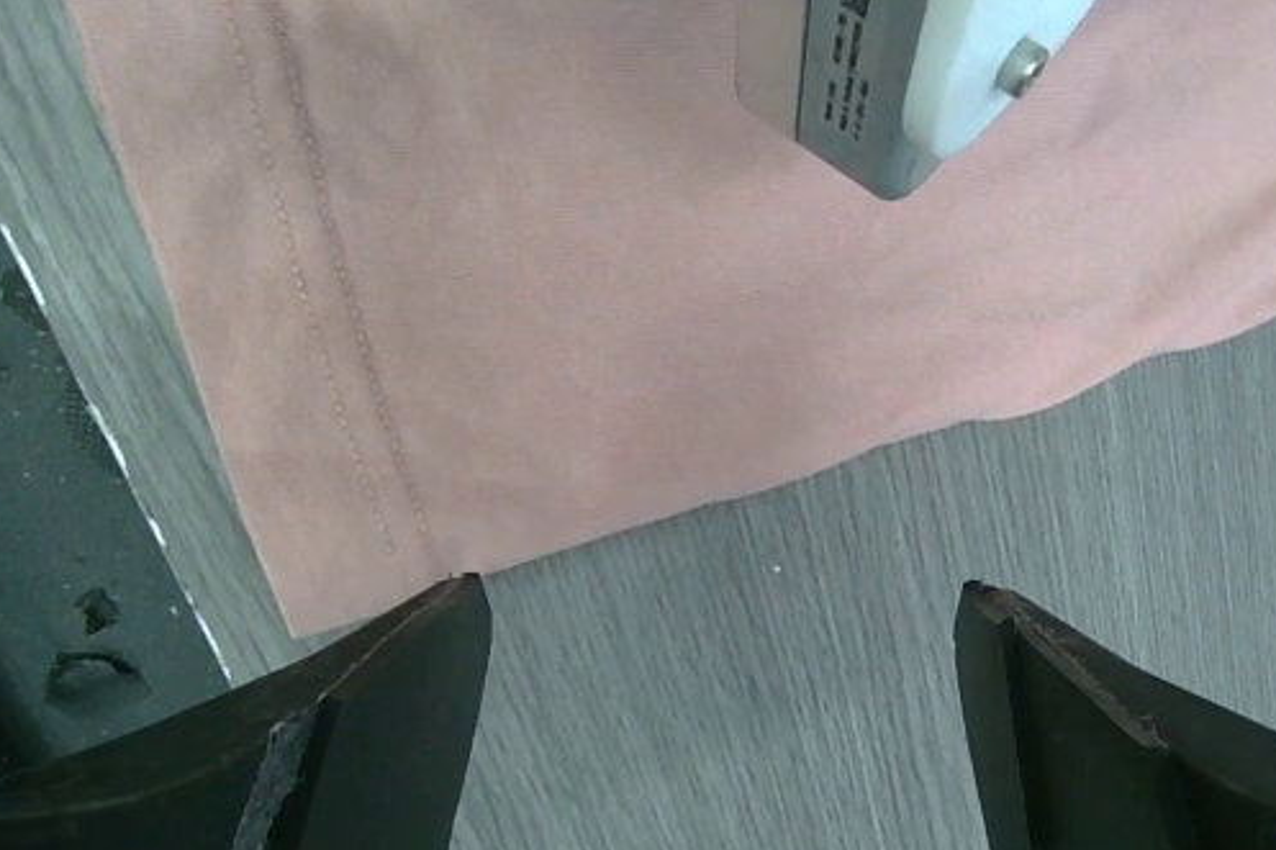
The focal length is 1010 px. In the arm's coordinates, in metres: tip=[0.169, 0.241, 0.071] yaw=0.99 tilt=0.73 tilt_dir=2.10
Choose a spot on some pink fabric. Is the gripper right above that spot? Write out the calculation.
Pink fabric: at (514, 299)
Spot straight below the gripper: (624, 518)
Offset right in the picture ~ -0.020 m
Offset up in the picture ~ 0.044 m
Picture right, in the arm's axes = (cos(yaw), sin(yaw)) = (cos(0.99), sin(0.99)) = (0.549, 0.836)
Picture up, in the arm's axes = (-sin(yaw), cos(yaw)) = (-0.836, 0.549)
Move = offset right * picture right + offset up * picture up = -0.020 * (0.549, 0.836) + 0.044 * (-0.836, 0.549) = (-0.048, 0.007) m
Goal = tip + move = (0.169, 0.241) + (-0.048, 0.007) = (0.121, 0.248) m
Distance to move = sqrt((-0.048)**2 + 0.007**2) = 0.049 m
Lined up (within 0.02 m)? 0.049 >= 0.02, so no
